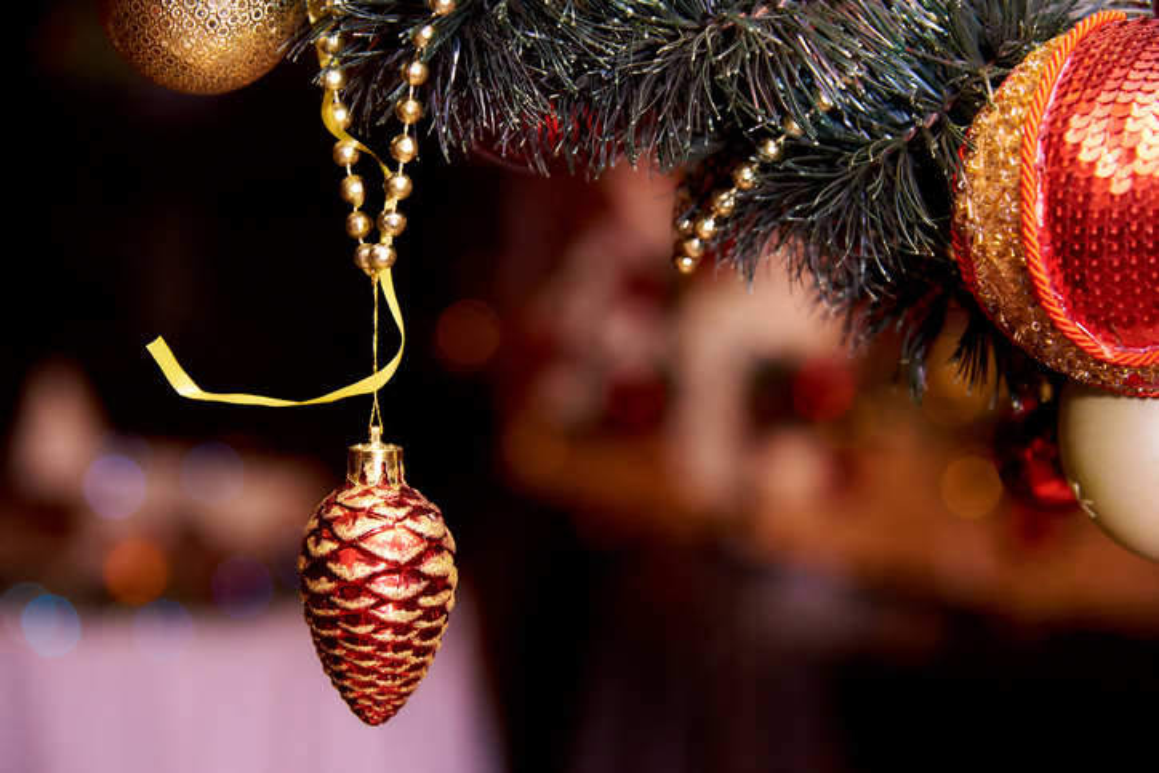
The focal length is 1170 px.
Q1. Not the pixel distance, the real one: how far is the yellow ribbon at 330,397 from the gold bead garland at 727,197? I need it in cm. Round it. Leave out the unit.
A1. 13

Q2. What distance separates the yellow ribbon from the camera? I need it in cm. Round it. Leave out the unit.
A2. 31

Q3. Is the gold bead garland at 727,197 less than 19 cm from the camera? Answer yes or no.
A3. No

